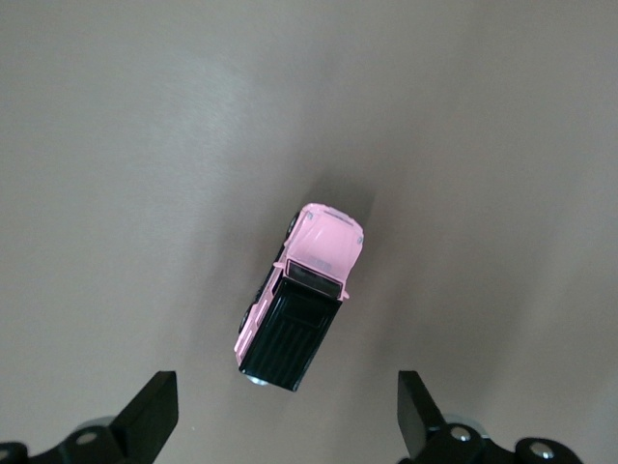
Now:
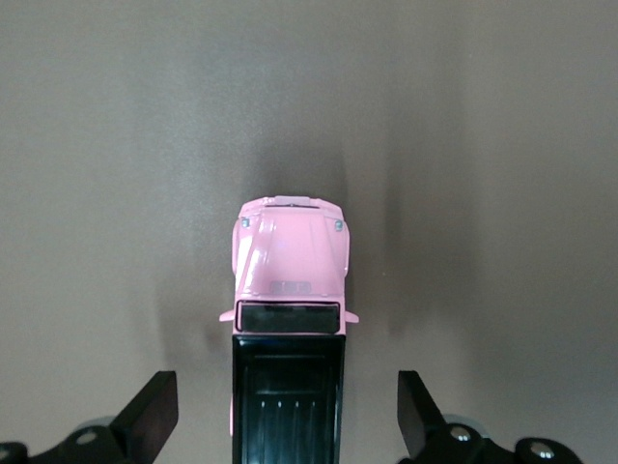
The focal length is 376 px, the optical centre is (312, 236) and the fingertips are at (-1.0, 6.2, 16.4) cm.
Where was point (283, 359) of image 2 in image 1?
[305, 301]
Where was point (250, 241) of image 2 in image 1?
[308, 227]
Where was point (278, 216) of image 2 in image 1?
[329, 220]
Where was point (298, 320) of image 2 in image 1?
[318, 283]
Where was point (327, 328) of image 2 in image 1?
[333, 294]
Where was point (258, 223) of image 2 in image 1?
[316, 220]
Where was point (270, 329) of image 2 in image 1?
[302, 281]
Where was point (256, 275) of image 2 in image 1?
[303, 248]
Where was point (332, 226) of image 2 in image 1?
[356, 239]
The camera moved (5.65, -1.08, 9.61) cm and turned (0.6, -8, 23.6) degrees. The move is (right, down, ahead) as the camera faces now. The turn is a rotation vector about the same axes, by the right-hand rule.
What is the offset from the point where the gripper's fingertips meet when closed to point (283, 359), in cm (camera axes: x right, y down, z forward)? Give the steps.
Match in image 1: (305, 301)
Lens distortion: small
With the camera's turn undone = (305, 301) rotated by (-0.6, 8, -23.6) degrees = (384, 292)
Parallax in x = 384 − 283 = 101 px
Pixels from centre = 384 − 312 = 72 px
Depth = (focal length × move right − pixels from centre × move ahead) / parallax = (376 × 5.65 − 72 × 9.61) / 101 = (2124.4 − 691.92) / 101 = 1432.48 / 101 = 14.2 cm
Right of the camera = (x − centre x) × depth / focal length = (283 − 312) × 14.2 / 376 = -1.1 cm
Down from the camera = (y − centre y) × depth / focal length = (359 − 236) × 14.2 / 376 = 4.6 cm
From the fingertips = (right, down, depth) − fingertips = (-1.1, 4.6, 14.2) − (-1.0, 6.2, 16.4) = (-0.1, -1.6, -2.2) cm
Between the fingers? maybe
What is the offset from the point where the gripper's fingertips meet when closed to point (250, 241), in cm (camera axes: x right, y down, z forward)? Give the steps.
Match in image 1: (308, 227)
Lens distortion: small
With the camera's turn undone = (308, 227) rotated by (-0.6, 8, -23.6) degrees = (357, 222)
Parallax in x = 357 − 250 = 107 px
Pixels from centre = 357 − 312 = 45 px
Depth = (focal length × move right − pixels from centre × move ahead) / parallax = (376 × 5.65 − 45 × 9.61) / 107 = (2124.4 − 432.45) / 107 = 1691.95 / 107 = 15.8 cm
Right of the camera = (x − centre x) × depth / focal length = (250 − 312) × 15.8 / 376 = -2.6 cm
Down from the camera = (y − centre y) × depth / focal length = (241 − 236) × 15.8 / 376 = 0.2 cm
From the fingertips = (right, down, depth) − fingertips = (-2.6, 0.2, 15.8) − (-1.0, 6.2, 16.4) = (-1.6, -6.0, -0.6) cm
Between the fingers? no
